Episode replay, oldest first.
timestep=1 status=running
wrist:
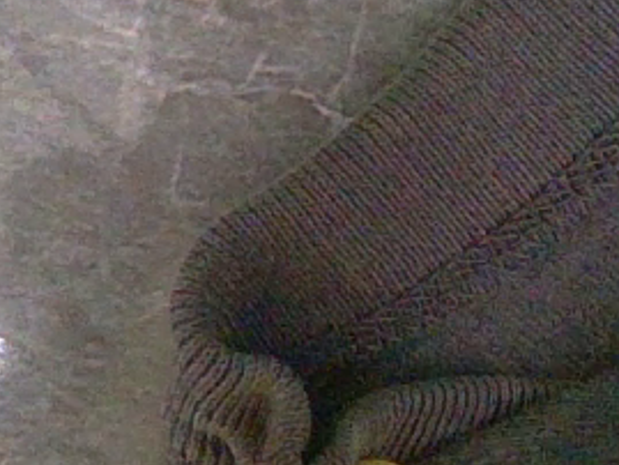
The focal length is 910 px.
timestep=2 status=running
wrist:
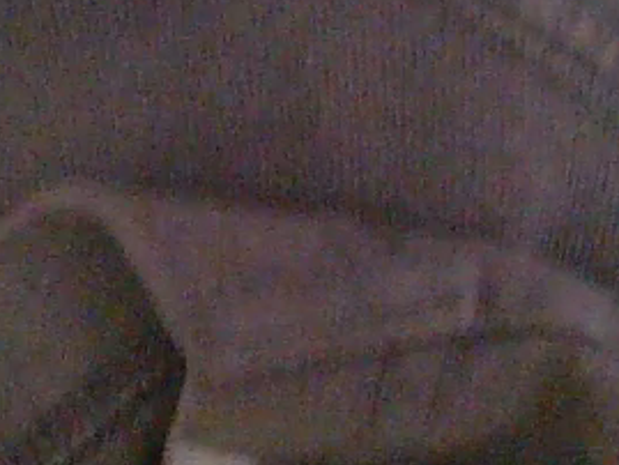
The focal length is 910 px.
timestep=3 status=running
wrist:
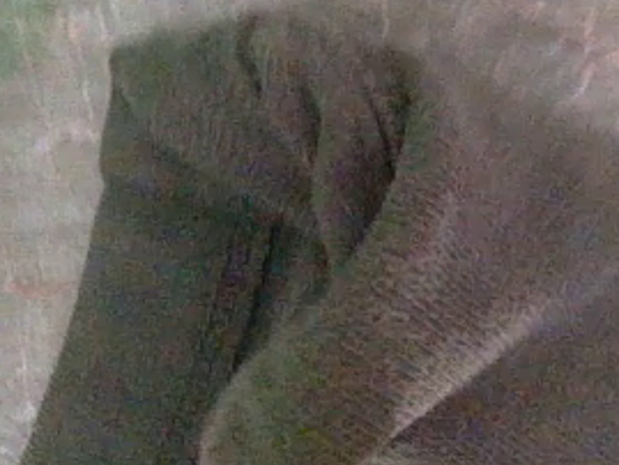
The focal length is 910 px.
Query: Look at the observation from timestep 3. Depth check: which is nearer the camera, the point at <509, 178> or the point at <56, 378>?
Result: the point at <509, 178>
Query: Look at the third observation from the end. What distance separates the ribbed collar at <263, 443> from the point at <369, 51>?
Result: ~1.5 in
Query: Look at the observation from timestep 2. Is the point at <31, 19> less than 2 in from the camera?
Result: no
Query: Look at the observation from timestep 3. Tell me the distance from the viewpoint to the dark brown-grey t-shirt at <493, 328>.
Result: ~4.4 in
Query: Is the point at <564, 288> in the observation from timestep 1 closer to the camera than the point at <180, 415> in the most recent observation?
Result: yes
